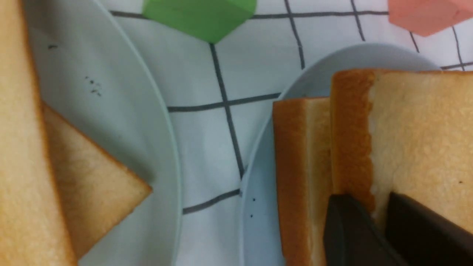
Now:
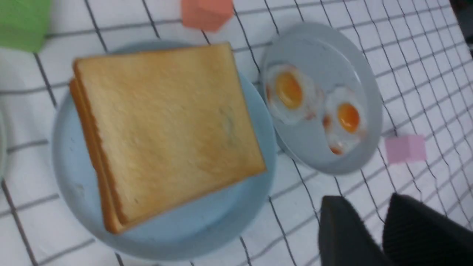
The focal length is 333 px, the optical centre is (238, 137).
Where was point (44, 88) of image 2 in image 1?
[220, 104]
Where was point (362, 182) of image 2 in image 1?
out of view
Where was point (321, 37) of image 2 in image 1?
out of view
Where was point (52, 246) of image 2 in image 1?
out of view
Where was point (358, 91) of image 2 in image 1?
out of view
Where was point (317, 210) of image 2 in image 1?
out of view
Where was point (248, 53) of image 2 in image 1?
hidden
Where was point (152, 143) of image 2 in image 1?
hidden
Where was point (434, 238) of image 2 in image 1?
on the gripper
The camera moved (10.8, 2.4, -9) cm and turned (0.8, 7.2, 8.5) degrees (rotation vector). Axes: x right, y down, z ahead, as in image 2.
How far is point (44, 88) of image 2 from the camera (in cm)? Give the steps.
Match in image 1: (220, 104)
Lens distortion: small
Corrected for the turn = (220, 104) rotated by (-0.8, -7.2, -8.5) degrees = (173, 114)
Disparity in x = 173 − 44 = 129 px
Pixels from centre = 173 − 238 = -65 px
Depth = (focal length × move right − pixels from centre × move ahead) / disparity = (333 × 10.8 − (-65) × (-9)) / 129 = (3596.4 − 585) / 129 = 3011.4 / 129 = 23.3 cm
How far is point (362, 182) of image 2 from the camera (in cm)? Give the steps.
Match in image 1: out of view, so can't triangulate
Depth by eye ≈ 40.9 cm
